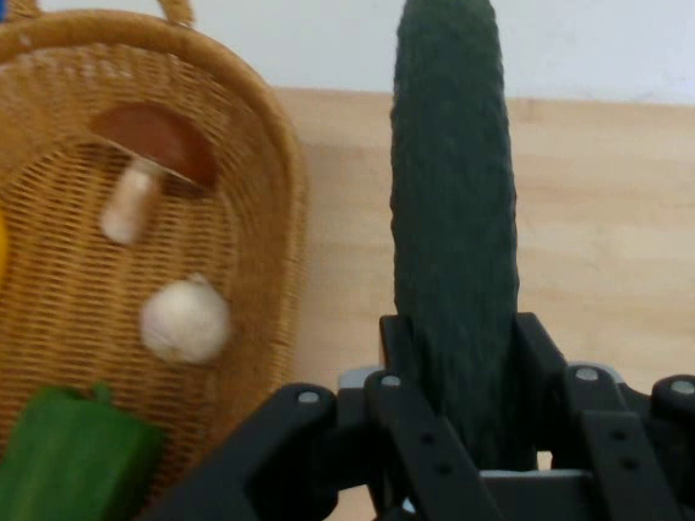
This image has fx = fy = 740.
the spot at pixel [523, 319] distance from viewpoint (centimeters) ... 18.6
camera-to-spot at pixel [219, 292] distance (centimeters) ... 44.5
the spot at pixel [219, 292] / the spot at pixel [381, 292] distance (centimeters) ... 9.8
